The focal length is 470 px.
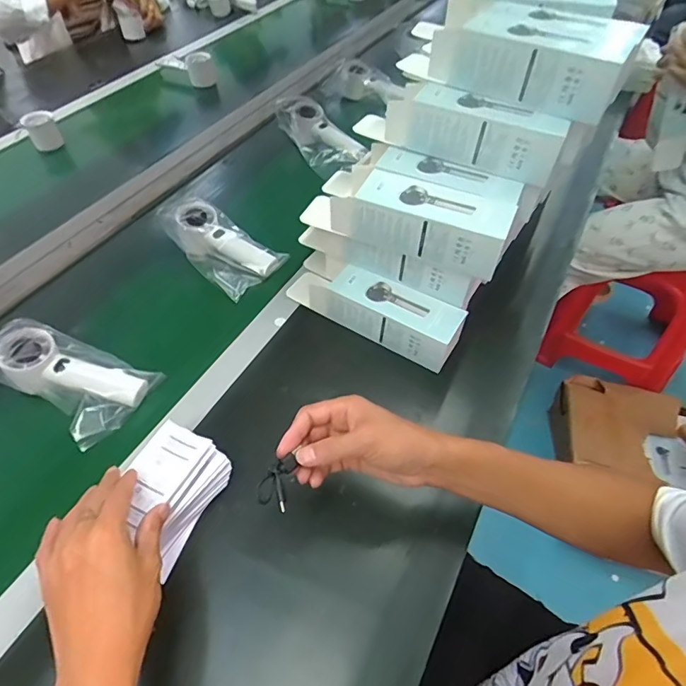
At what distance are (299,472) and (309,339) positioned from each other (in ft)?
2.901

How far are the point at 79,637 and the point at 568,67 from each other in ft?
1.950

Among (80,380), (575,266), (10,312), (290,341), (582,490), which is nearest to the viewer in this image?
(582,490)

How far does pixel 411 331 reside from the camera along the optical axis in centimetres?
54.5

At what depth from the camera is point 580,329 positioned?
5.164ft

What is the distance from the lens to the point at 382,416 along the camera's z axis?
1.289ft

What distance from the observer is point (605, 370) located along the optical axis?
1.347 m

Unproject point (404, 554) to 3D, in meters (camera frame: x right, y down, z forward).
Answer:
(0.058, 0.198, 0.439)

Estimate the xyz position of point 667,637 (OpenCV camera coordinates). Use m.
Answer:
(0.170, 0.155, 0.246)

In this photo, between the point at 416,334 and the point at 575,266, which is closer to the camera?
the point at 416,334

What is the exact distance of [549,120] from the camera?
47.7 centimetres

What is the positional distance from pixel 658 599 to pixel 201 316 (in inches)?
24.61

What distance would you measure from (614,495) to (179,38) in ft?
7.694

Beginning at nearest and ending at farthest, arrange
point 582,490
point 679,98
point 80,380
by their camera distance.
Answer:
point 582,490, point 80,380, point 679,98

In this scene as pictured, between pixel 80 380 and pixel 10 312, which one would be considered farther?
pixel 10 312

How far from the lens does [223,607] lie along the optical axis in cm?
40.3

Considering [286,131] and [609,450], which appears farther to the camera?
[609,450]

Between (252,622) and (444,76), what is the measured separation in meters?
0.587

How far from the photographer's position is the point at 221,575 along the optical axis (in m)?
0.415

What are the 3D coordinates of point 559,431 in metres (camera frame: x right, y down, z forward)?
(0.589, 0.241, 1.273)

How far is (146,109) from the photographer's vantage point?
1566 millimetres

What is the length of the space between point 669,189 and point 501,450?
0.914m

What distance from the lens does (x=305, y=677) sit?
1.257ft
